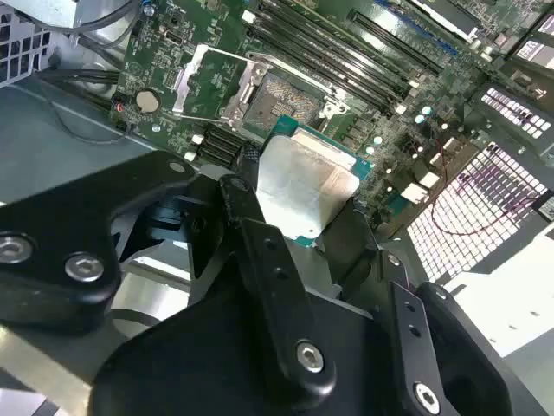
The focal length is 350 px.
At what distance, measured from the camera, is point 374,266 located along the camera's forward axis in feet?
0.375

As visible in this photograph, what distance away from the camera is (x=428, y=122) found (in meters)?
0.321

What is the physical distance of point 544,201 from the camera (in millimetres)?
225

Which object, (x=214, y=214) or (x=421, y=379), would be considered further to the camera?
(x=214, y=214)

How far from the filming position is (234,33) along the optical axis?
0.282m

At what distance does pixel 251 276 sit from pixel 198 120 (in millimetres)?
276

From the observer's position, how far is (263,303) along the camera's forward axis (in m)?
0.069

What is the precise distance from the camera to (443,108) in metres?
0.314

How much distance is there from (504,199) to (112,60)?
349mm

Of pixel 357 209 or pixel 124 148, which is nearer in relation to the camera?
pixel 357 209

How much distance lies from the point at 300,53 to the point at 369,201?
17.2cm

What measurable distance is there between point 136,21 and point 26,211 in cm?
26.6

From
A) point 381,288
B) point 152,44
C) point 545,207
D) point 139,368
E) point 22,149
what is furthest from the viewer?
point 152,44

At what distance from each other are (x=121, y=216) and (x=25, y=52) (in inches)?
11.02

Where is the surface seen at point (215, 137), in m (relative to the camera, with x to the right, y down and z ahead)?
(-0.057, -0.067, 0.333)

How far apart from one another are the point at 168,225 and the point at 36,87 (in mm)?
298

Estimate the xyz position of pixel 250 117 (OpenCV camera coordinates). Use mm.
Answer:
(-23, -82, 319)

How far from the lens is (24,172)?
23.3cm

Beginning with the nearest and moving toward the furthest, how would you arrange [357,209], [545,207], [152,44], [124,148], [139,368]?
[139,368] → [357,209] → [545,207] → [152,44] → [124,148]

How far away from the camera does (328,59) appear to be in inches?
11.41

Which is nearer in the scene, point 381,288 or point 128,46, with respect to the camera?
point 381,288

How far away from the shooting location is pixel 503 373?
8.9 cm

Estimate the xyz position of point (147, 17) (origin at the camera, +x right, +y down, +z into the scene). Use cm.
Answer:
(-10.4, -15.3, 27.6)
